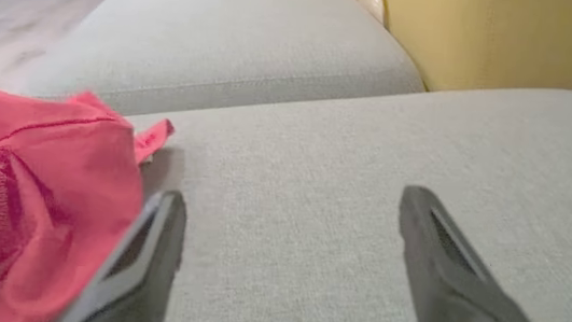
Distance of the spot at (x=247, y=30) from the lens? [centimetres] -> 78.1 centimetres
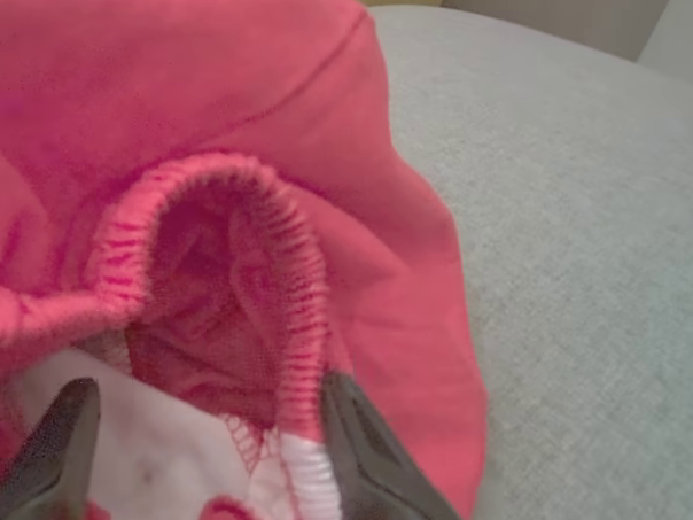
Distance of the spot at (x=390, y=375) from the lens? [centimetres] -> 12.7 centimetres
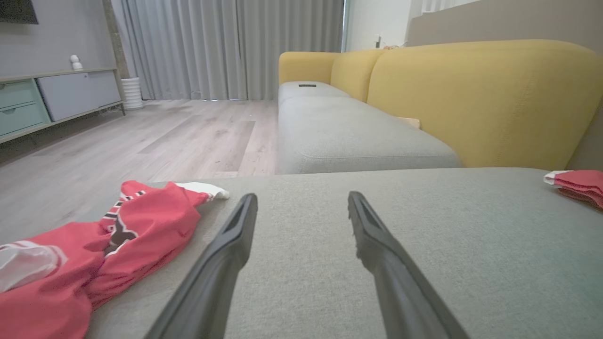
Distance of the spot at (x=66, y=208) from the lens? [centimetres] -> 98.3 centimetres
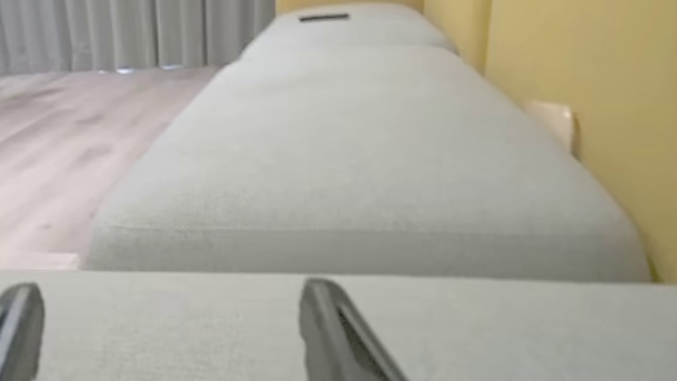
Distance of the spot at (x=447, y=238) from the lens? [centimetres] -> 63.5 centimetres
